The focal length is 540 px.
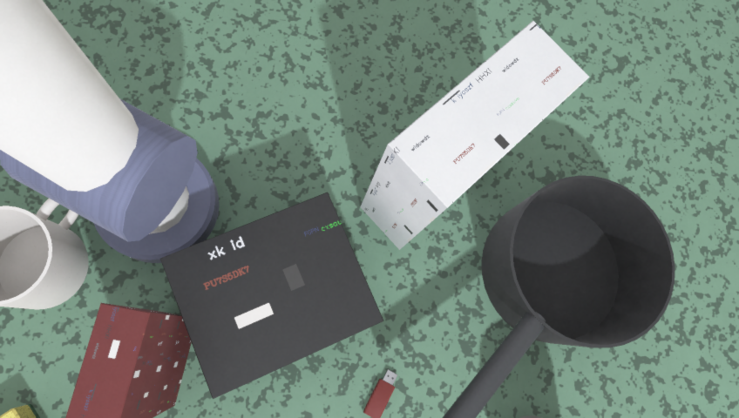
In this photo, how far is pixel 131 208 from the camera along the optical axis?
38.7 centimetres

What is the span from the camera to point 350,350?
578mm

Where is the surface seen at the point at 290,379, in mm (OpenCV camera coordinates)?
(-82, 177, 564)

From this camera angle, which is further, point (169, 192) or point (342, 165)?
point (342, 165)

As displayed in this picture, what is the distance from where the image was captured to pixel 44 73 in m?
0.256

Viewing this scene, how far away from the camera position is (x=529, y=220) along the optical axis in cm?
62.9

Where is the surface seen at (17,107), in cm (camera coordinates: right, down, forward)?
(-16.6, -4.8, 25.7)

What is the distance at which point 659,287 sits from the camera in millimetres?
551

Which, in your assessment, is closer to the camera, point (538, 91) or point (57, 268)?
point (538, 91)

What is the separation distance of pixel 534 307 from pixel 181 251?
1.247 ft

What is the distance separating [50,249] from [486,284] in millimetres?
434

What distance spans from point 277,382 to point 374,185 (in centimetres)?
23.1

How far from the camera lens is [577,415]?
0.590 m

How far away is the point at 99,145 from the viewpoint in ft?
1.098

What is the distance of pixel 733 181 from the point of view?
2.218ft

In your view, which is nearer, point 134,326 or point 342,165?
point 134,326

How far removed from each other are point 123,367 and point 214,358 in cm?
9.8

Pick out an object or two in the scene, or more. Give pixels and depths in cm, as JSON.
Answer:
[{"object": "mug", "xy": [32, 257], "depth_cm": 55.8}, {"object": "box", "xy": [131, 364], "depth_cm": 38.3}, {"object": "pot", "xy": [572, 275], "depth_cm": 62.0}]
